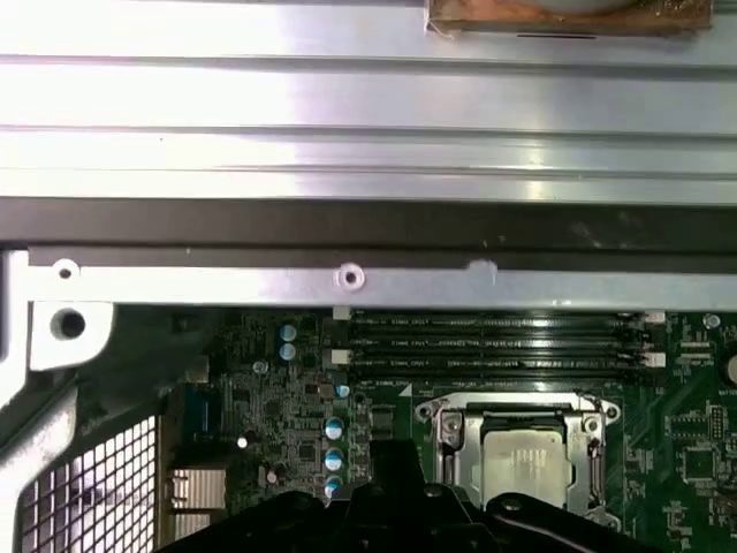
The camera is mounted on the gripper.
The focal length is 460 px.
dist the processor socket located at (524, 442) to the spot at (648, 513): 0.076m
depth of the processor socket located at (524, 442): 0.219m
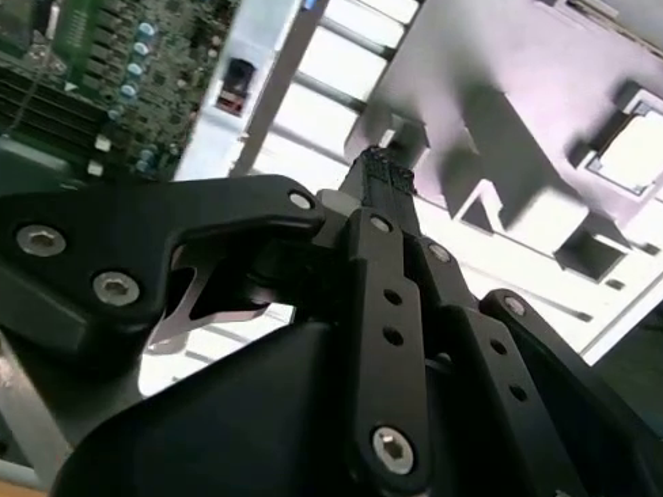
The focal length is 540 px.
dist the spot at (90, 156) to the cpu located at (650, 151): 0.371m
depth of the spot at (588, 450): 0.095m
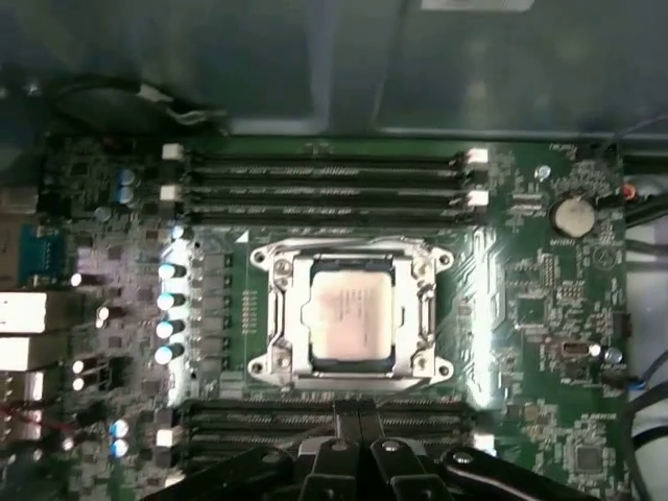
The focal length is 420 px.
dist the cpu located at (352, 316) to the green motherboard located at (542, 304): 0.099m
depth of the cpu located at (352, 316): 0.203m
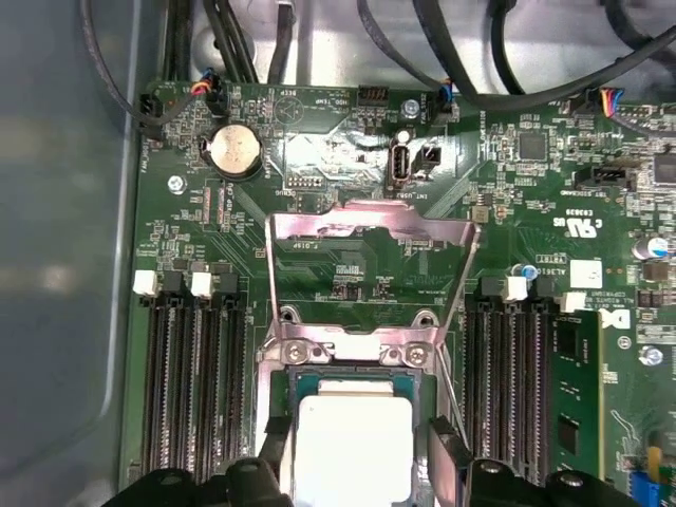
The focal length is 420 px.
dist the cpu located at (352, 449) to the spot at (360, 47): 0.171m
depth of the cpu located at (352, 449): 0.153m
